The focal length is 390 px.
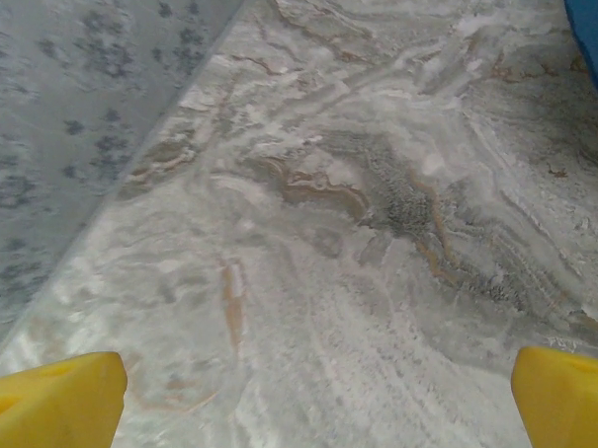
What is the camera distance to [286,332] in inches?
8.17

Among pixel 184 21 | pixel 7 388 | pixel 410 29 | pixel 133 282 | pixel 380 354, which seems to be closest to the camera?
pixel 7 388

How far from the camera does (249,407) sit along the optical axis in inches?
7.79

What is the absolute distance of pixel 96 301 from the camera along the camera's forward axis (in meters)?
0.239

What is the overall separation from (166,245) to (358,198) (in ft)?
0.397

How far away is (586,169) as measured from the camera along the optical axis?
20.3cm

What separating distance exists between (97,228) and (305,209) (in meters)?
0.140

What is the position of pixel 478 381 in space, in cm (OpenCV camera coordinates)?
(8.5, 7.5, 17.9)

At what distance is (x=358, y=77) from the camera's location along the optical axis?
25.7 cm

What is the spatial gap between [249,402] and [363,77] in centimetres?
20.9

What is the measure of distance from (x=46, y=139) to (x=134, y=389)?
174 mm

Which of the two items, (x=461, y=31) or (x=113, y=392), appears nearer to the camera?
(x=113, y=392)

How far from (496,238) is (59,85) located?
284 millimetres

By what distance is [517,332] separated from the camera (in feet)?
0.601

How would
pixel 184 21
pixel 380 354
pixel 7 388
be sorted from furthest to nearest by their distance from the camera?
pixel 184 21 > pixel 380 354 > pixel 7 388

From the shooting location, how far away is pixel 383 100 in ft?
0.808

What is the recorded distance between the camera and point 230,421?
0.197m

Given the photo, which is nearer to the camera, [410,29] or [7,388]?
[7,388]

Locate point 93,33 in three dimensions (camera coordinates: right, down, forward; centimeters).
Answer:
(-13.7, -12.8, 26.1)

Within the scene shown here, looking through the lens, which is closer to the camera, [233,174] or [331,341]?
[331,341]

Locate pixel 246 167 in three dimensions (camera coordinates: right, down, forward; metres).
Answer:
(-0.033, -0.036, 0.250)

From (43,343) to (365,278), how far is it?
0.197 meters

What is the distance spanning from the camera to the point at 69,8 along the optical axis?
243 mm
